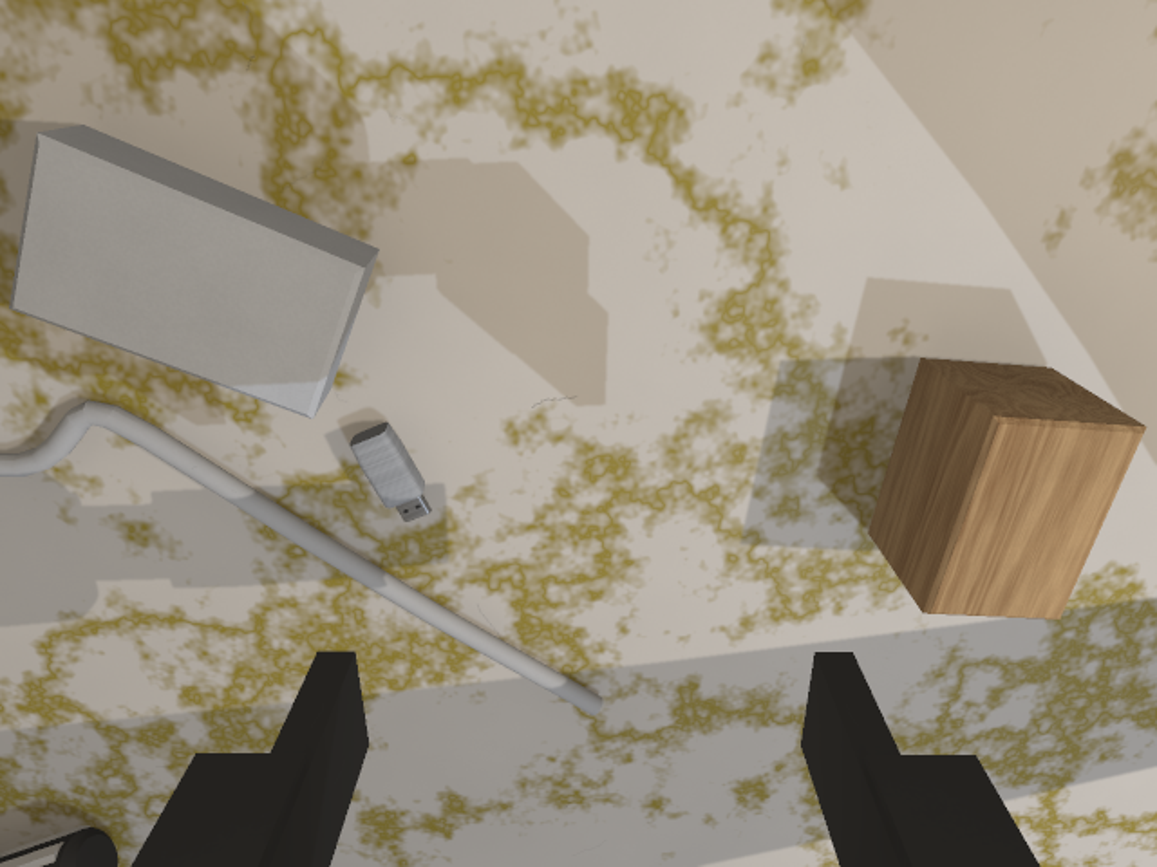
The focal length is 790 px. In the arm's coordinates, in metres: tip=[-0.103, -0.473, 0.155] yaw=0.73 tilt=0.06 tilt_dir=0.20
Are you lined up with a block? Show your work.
Block: at (998, 486)
Where the gripper would land: (570, 502)
Error right in the image ≈ 0.096 m
Error up in the image ≈ 0.024 m
Image right, in the arm's axes = (cos(yaw), sin(yaw)) = (cos(0.73), sin(0.73)) = (0.745, 0.667)
Image up, in the arm's axes = (-sin(yaw), cos(yaw)) = (-0.667, 0.745)
Move = error right · image right + error up · image up = 0.096 · (0.745, 0.667) + 0.024 · (-0.667, 0.745) = (0.056, 0.082) m
Goal = tip + move = (-0.103, -0.473) + (0.056, 0.082) = (-0.047, -0.391) m
Distance to move = √(0.056² + 0.082²) = 0.099 m
Lined up (within 0.02 m)? 0.099 ≥ 0.02, so no
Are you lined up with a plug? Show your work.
Plug: at (391, 470)
Where the gripper would land: (570, 502)
Error right in the image ≈ -0.046 m
Error up in the image ≈ 0.016 m
Image right, in the arm's axes = (cos(yaw), sin(yaw)) = (cos(0.73), sin(0.73)) = (0.745, 0.667)
Image up, in the arm's axes = (-sin(yaw), cos(yaw)) = (-0.667, 0.745)
Move = error right · image right + error up · image up = -0.046 · (0.745, 0.667) + 0.016 · (-0.667, 0.745) = (-0.045, -0.019) m
Goal = tip + move = (-0.103, -0.473) + (-0.045, -0.019) = (-0.148, -0.492) m
Distance to move = √((-0.045)² + (-0.019)²) = 0.049 m
Lined up (within 0.02 m)? 0.049 ≥ 0.02, so no
